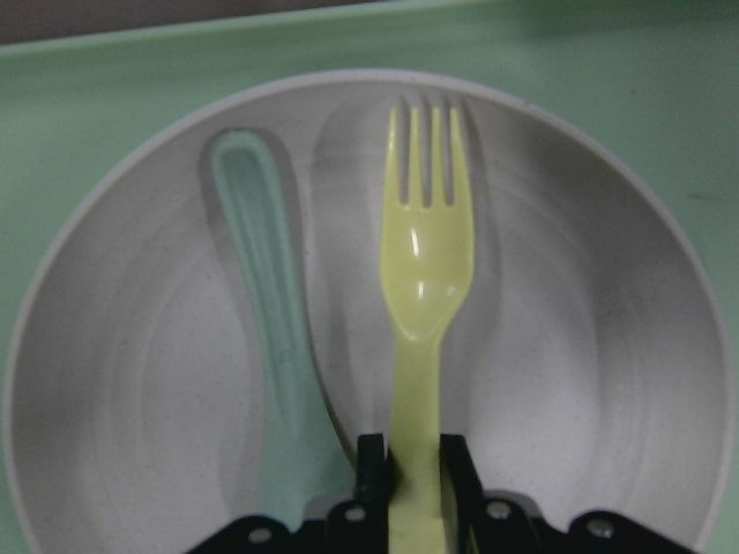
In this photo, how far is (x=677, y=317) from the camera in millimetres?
167

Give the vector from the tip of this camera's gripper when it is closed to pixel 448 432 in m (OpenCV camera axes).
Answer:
(0.013, -0.008, 0.014)

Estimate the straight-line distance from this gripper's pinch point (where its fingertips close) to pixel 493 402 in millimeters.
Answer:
35

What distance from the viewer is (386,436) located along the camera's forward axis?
0.17m

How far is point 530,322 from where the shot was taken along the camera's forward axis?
0.17 meters

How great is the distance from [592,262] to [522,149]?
4.1 cm

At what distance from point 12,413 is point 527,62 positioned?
179 millimetres

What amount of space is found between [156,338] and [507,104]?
4.89 inches

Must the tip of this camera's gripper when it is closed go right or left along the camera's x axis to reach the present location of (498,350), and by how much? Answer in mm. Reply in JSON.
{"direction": "right", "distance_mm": 28}

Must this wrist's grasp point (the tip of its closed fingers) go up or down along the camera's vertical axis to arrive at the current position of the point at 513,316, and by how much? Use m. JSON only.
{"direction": "up", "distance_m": 0.046}

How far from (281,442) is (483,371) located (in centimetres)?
6.7

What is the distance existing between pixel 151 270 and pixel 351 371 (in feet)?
0.22

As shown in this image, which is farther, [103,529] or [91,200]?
[103,529]

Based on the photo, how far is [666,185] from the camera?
0.547 ft

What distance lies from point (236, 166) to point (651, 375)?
142 mm

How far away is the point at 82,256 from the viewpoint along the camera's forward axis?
14.5 centimetres

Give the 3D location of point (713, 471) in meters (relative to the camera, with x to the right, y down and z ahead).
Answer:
(0.111, 0.066, 0.176)

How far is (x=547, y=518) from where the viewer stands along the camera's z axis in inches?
7.02

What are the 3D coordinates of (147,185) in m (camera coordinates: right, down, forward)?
(-0.061, -0.024, 0.143)

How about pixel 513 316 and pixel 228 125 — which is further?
pixel 513 316

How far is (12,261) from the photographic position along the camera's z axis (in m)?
0.16

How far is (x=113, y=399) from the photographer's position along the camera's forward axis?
0.16 metres

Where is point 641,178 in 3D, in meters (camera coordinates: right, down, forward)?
(0.082, -0.029, 0.165)

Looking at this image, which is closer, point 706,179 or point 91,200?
point 91,200

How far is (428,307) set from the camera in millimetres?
156
